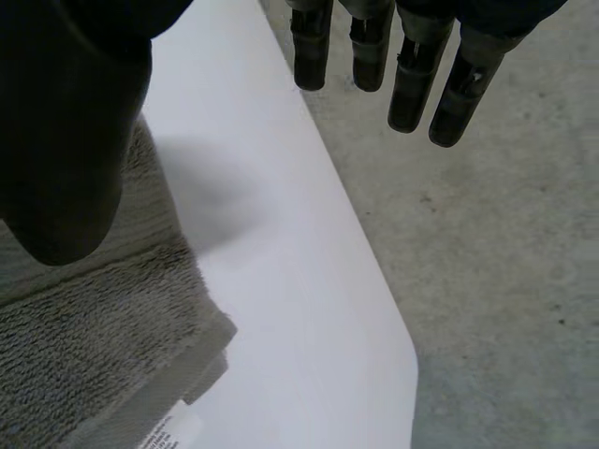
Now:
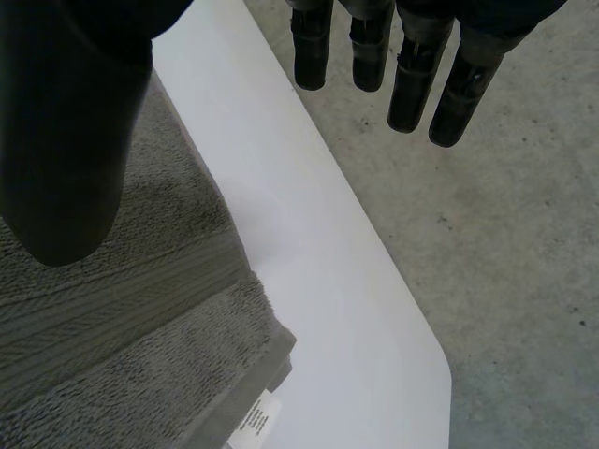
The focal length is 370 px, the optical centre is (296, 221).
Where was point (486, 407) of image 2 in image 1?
[450, 401]
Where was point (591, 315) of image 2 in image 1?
[573, 314]
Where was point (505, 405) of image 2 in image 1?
[470, 401]
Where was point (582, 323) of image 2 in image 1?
[562, 321]
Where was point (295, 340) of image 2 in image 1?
[235, 330]
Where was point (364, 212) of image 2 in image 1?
[341, 184]
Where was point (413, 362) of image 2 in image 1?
[380, 354]
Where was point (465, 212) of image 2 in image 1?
[452, 193]
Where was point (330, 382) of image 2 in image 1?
[280, 380]
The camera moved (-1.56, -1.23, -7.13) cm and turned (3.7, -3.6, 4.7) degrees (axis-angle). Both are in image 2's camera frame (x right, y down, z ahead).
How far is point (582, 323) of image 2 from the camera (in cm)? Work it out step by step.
Same point in image 1: (562, 321)
Lens distortion: small
Corrected for the turn = (562, 321) rotated by (-3.7, 3.6, -4.7) degrees = (613, 328)
Parallax in x = 613 - 582 = 31 px
Pixels from centre = 613 - 296 = 317 px
Depth = (focal length * move right - pixels from centre * move ahead) / parallax = (370 * (-1.56) - 317 * (-7.13)) / 31 = (-577.2 - (-2260.21)) / 31 = 1683.01 / 31 = 54.3 cm
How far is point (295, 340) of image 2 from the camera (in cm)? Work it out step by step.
Same point in image 1: (235, 330)
Lens distortion: small
Corrected for the turn = (235, 330) rotated by (-3.7, 3.6, -4.7) degrees = (268, 359)
Parallax in x = 268 - 295 = -27 px
Pixels from centre = 268 - 296 = -28 px
Depth = (focal length * move right - pixels from centre * move ahead) / parallax = (370 * (-1.56) - (-28) * (-7.13)) / (-27) = (-577.2 - 199.64) / (-27) = -776.84 / (-27) = 28.8 cm
